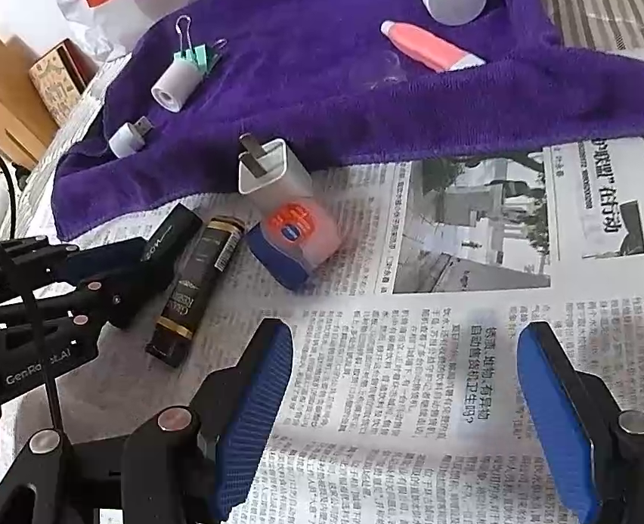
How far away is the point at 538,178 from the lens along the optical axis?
17.1 cm

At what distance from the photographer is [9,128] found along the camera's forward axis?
2.758 ft

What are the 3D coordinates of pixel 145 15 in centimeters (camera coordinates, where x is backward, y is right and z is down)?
(-44.3, -21.0, -26.4)

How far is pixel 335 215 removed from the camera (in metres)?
0.214

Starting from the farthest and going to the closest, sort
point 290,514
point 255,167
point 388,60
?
point 388,60
point 255,167
point 290,514

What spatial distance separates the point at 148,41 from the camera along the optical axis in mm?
382

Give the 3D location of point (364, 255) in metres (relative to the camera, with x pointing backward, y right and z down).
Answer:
(-0.195, 0.018, -0.003)

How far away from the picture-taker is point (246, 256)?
0.745ft

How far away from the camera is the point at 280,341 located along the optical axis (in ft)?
0.382

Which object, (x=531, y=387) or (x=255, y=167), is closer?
(x=531, y=387)

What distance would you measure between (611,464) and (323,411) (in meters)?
0.116

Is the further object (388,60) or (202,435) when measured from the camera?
(388,60)

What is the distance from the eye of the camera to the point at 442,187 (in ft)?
0.630

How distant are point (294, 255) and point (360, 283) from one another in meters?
0.029

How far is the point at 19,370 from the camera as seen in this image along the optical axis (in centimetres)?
15.4

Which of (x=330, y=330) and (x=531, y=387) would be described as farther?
(x=330, y=330)

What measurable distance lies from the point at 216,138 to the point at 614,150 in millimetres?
187

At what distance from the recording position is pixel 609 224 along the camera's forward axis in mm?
146

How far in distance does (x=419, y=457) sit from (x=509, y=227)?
3.64 inches

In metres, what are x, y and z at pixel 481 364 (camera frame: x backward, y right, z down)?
(-0.148, 0.052, 0.036)

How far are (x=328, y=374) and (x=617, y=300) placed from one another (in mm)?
108

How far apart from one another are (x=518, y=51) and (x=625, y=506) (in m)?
0.162

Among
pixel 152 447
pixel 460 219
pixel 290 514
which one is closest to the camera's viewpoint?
pixel 152 447
